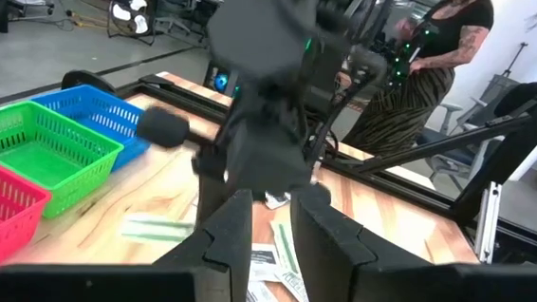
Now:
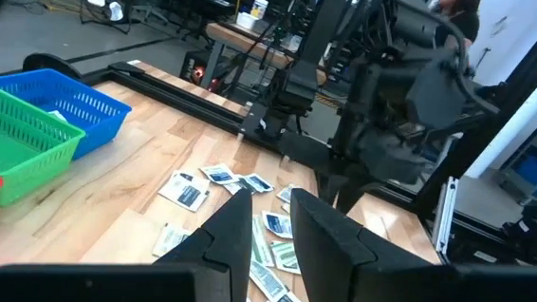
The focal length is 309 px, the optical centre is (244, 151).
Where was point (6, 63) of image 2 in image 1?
[42, 77]
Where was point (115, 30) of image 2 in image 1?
[140, 43]
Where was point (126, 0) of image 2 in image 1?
[150, 13]
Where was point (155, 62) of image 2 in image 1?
[181, 72]
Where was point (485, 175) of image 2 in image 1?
[526, 177]
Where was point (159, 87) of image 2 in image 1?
[188, 98]
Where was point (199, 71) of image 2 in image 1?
[222, 79]
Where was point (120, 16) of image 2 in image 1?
[145, 29]
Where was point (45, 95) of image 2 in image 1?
[83, 110]
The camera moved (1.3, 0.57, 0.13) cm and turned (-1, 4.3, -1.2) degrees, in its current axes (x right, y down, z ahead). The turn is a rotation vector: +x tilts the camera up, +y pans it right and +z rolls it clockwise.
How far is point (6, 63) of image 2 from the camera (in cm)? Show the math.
In image 1: (42, 77)
Lens distortion: small
With the camera's turn undone = (42, 77) rotated by (1, -4.3, 1.2) degrees = (8, 62)
Parallax in x = 8 - 6 = 2 px, too small to triangulate
Depth by eye: about 223.6 cm
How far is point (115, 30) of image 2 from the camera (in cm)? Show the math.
In image 1: (140, 43)
Lens distortion: small
With the camera's turn undone = (140, 43) rotated by (1, -4.3, 1.2) degrees = (115, 31)
Parallax in y = 31 - 30 = 1 px, too small to triangulate
Depth by eye: about 384.2 cm
